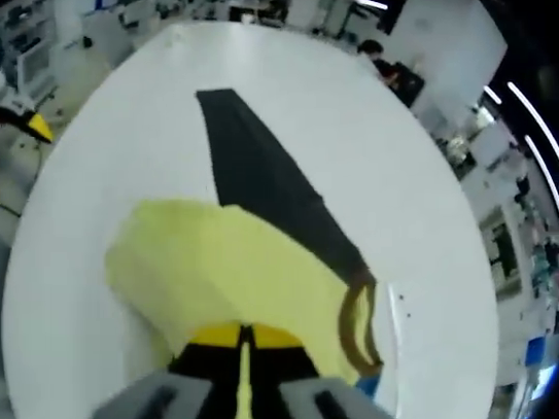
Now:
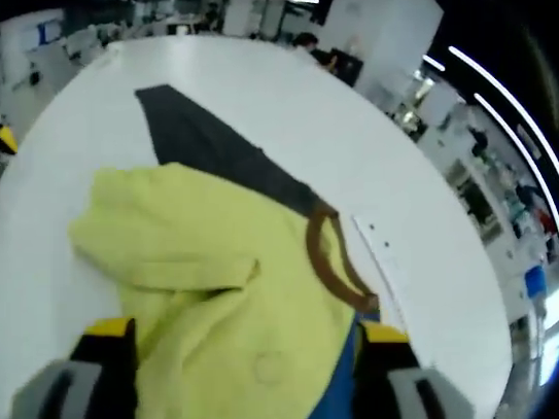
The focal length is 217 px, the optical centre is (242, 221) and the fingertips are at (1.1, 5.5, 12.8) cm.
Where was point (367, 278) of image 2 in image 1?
[380, 346]
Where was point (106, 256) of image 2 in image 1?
[140, 305]
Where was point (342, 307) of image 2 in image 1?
[351, 372]
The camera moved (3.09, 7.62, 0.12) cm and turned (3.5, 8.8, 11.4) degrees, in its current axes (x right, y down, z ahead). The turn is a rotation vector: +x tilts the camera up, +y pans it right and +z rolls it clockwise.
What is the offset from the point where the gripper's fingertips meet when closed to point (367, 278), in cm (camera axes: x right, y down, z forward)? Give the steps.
Match in image 1: (380, 346)
Lens distortion: too large to triangulate
Estimated depth ≈ 23.0 cm
Right of the camera ≈ 15.4 cm
Down from the camera ≈ 7.0 cm
Offset = (right, down, depth) − fingertips = (15.4, 7.0, 23.0) − (1.1, 5.5, 12.8) = (14.3, 1.5, 10.2) cm
Between the fingers? no
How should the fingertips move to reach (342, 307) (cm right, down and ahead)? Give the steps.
Match in image 1: (351, 372)
Lens distortion: too large to triangulate
Estimated depth ≈ 19.9 cm
Right of the camera ≈ 10.6 cm
Down from the camera ≈ 9.0 cm
Offset = (right, down, depth) − fingertips = (10.6, 9.0, 19.9) − (1.1, 5.5, 12.8) = (9.5, 3.5, 7.1) cm
Between the fingers? no
